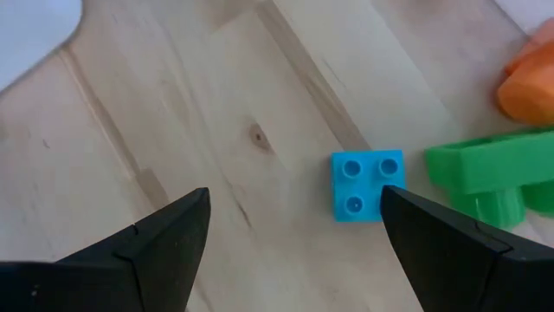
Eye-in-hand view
**Question:** Compute the norm of the vector from the point at (29, 208) to the point at (375, 218). Report lengths in cm.
**Answer:** about 19.5 cm

**Question:** Compute the norm of the vector from the point at (278, 210) to the point at (15, 125). Report lengths in cm.
**Answer:** about 17.1 cm

**Question:** Compute the norm of the vector from the point at (88, 278) to the point at (291, 195). Report lengths in cm.
**Answer:** about 11.2 cm

**Question:** How far away from the viewer does the point at (88, 278) sit, in cm?
**Answer:** about 4.6 cm

**Question:** I want to know how far the point at (375, 218) is from the camera. Report lengths in cm.
**Answer:** about 12.5 cm

**Question:** Report the depth value at the point at (15, 125). Report lengths in cm.
**Answer:** about 17.2 cm

